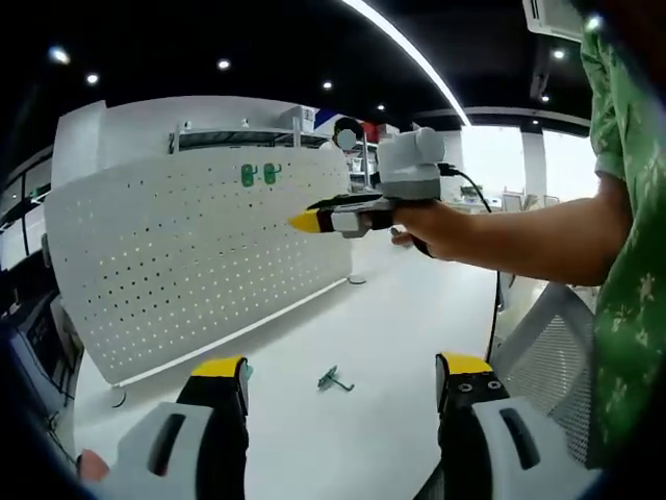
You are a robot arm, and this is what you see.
What's the distance to the point at (432, 249) from the camera position (centimetres)?
The point at (432, 249) has a depth from the camera of 23.9 cm.
whats closer to the camera the small green hook assembly seen at (333, 380) or the white table seen at (343, 333)
Of the two, the small green hook assembly seen at (333, 380) and the white table seen at (343, 333), the one nearest the camera is the small green hook assembly.
depth from camera for the upright white pegboard seen at (198, 260)
Answer in centimetres.
Measured from the camera, the upright white pegboard seen at (198, 260) is 33.5 cm away.
